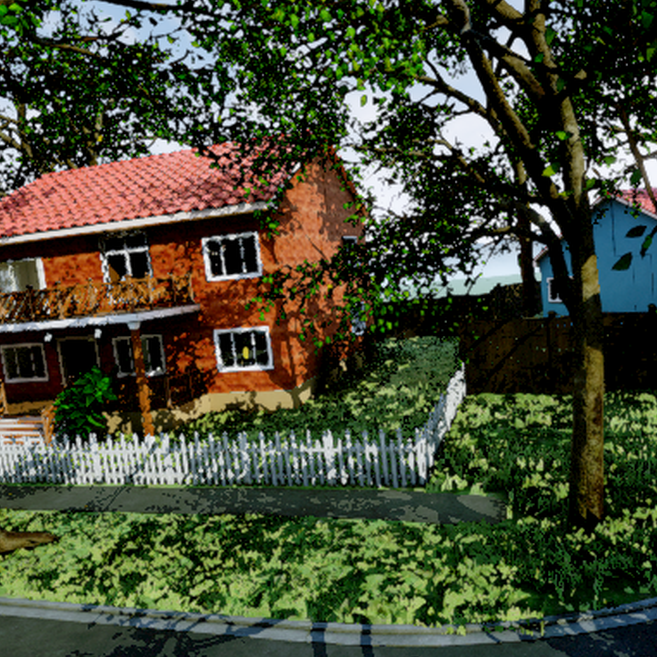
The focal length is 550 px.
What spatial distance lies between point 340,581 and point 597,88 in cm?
1825

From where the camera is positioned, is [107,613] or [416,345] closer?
[107,613]

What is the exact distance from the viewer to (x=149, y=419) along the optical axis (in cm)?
1656

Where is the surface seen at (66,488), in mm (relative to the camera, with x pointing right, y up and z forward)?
(-6154, -3806, 14075)

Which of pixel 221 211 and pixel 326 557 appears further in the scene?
pixel 221 211

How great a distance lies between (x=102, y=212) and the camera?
64.1 ft

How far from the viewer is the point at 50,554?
10783 millimetres

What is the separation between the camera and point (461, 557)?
8.44m

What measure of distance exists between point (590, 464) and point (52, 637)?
8343 mm

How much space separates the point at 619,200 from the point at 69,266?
23.5 metres

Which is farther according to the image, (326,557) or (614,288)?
(614,288)

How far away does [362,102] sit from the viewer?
21.0 feet

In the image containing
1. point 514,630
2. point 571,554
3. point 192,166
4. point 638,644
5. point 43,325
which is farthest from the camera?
point 192,166

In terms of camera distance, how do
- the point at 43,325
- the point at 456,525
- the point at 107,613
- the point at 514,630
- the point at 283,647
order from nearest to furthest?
the point at 514,630, the point at 283,647, the point at 107,613, the point at 456,525, the point at 43,325

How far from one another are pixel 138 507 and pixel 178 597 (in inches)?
163

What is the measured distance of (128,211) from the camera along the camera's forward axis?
1913 cm

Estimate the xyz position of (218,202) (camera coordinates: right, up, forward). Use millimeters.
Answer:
(-3321, 3918, 17484)

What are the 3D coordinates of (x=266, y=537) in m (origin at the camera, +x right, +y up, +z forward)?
(-1.05, -3.70, 10.10)

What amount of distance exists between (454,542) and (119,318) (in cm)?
1133

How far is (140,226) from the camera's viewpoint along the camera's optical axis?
18900 mm

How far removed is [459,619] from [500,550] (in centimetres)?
171

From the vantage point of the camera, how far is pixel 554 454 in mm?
11693

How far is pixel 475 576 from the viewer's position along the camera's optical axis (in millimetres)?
7926
